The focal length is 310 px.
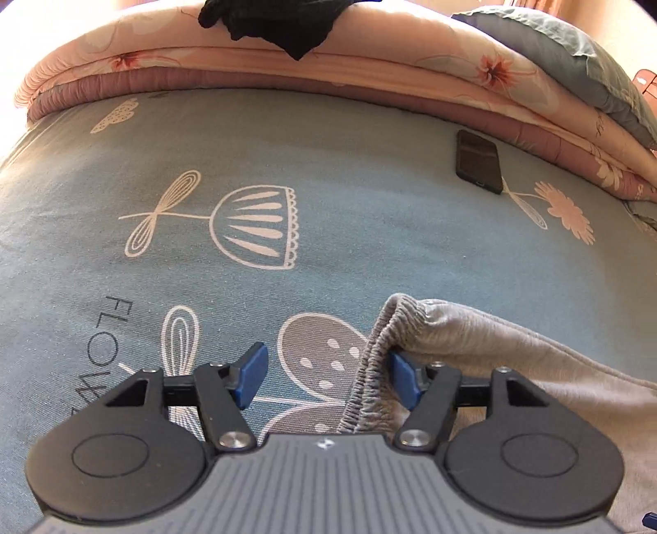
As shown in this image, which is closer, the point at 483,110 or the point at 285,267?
the point at 285,267

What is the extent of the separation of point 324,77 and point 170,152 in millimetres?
287

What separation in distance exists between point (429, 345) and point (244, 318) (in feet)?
0.43

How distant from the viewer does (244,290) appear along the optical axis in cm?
22.7

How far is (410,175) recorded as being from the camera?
1.168 ft

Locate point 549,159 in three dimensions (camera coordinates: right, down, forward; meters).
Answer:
(0.510, -0.266, 0.521)

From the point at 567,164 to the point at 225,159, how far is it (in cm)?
72.8

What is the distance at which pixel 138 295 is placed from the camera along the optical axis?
0.21m

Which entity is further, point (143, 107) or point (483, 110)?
point (483, 110)

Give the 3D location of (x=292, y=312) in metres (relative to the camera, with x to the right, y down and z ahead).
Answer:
(-0.025, 0.027, 0.223)

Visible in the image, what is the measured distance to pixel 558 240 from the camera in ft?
1.13

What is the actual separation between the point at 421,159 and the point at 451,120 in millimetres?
200

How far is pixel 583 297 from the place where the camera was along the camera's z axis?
289mm

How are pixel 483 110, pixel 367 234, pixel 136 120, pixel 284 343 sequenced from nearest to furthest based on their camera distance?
1. pixel 284 343
2. pixel 367 234
3. pixel 136 120
4. pixel 483 110

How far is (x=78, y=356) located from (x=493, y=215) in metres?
0.46

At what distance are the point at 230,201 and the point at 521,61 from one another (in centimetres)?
58.3

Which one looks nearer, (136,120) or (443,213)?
(443,213)

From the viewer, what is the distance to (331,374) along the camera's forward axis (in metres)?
0.20

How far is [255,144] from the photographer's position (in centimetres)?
34.5

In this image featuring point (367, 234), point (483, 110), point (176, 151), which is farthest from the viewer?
point (483, 110)

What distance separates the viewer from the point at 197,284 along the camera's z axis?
223 millimetres

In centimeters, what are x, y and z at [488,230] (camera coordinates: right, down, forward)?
(19.1, -5.4, 32.0)

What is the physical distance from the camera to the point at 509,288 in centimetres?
27.2
